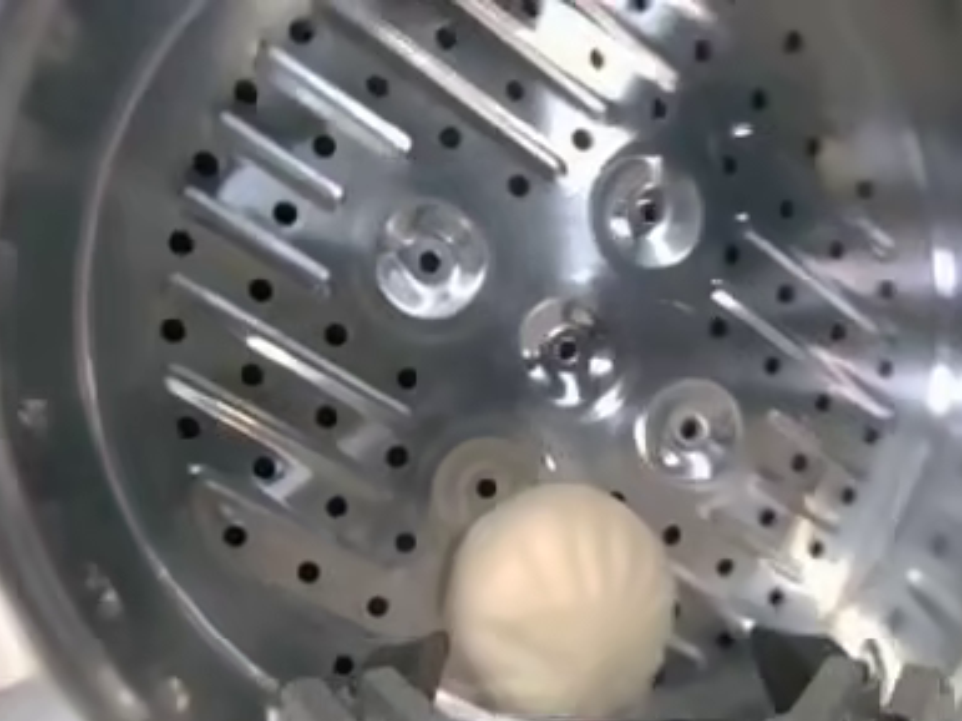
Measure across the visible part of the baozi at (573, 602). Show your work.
Physical size ≈ 7.5 cm
Opposite edges: (444, 595), (673, 608)
Size in the image = √((673 − 444)² + (608 − 595)²) = 229 px
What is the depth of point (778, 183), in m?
0.275
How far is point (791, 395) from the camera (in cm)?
29.2
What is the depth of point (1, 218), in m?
0.169
